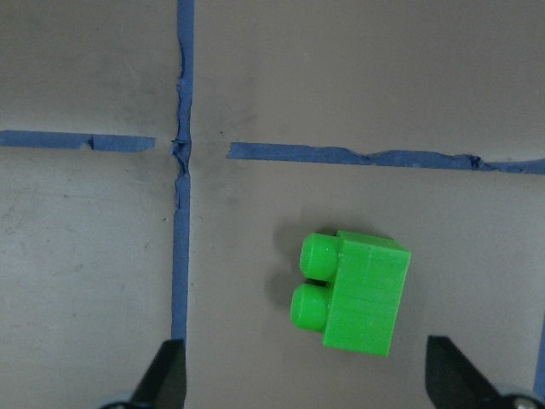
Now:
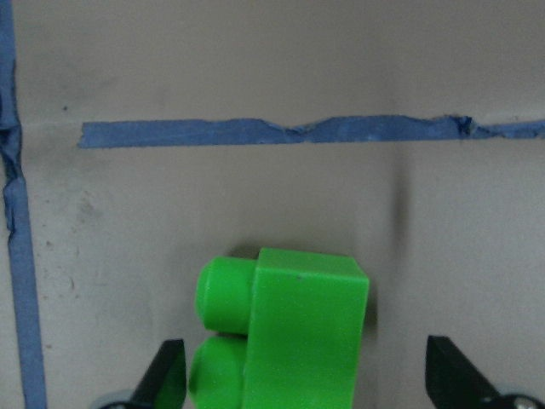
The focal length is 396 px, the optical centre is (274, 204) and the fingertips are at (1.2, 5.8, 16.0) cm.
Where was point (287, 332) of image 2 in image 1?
[358, 281]
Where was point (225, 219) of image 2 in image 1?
[316, 209]
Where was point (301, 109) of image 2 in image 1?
[372, 144]
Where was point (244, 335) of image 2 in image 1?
[328, 282]
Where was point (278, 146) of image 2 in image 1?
[355, 166]
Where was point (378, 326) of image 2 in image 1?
[408, 285]
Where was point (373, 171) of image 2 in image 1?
[414, 186]
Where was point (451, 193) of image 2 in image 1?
[463, 204]
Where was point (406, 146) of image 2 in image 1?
[437, 172]
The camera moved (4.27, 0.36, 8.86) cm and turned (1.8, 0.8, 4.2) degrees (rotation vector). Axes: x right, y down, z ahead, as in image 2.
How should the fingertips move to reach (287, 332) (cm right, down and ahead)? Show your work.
Match in image 1: (358, 281)
Lens distortion: small
Without the rotation = (358, 281) rotated by (-1.8, -0.8, -4.2) degrees = (359, 288)
Shift in x = 359 - 287 = 72 px
Pixels from centre = 359 - 274 = 85 px
Depth = (focal length * move right - pixels from centre * move ahead) / shift = (396 * 4.27 - 85 * 8.86) / 72 = (1690.92 - 753.1) / 72 = 937.82 / 72 = 13.0 cm
Right of the camera = (x - centre x) * depth / focal length = (287 - 274) * 13.0 / 396 = 0.4 cm
Down from the camera = (y - centre y) * depth / focal length = (332 - 204) * 13.0 / 396 = 4.2 cm
From the fingertips = (right, down, depth) - fingertips = (0.4, 4.2, 13.0) - (1.2, 5.8, 16.0) = (-0.8, -1.6, -3.0) cm
Between the fingers? no
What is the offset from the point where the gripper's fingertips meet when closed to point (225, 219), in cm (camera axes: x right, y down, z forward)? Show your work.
Match in image 1: (316, 209)
Lens distortion: small
Without the rotation = (316, 209) rotated by (-1.8, -0.8, -4.2) degrees = (311, 219)
Shift in x = 311 - 225 = 86 px
Pixels from centre = 311 - 274 = 37 px
Depth = (focal length * move right - pixels from centre * move ahead) / shift = (396 * 4.27 - 37 * 8.86) / 86 = (1690.92 - 327.82) / 86 = 1363.1 / 86 = 15.8 cm
Right of the camera = (x - centre x) * depth / focal length = (225 - 274) * 15.8 / 396 = -2.0 cm
Down from the camera = (y - centre y) * depth / focal length = (219 - 204) * 15.8 / 396 = 0.6 cm
From the fingertips = (right, down, depth) - fingertips = (-2.0, 0.6, 15.8) - (1.2, 5.8, 16.0) = (-3.2, -5.2, -0.2) cm
Between the fingers? no
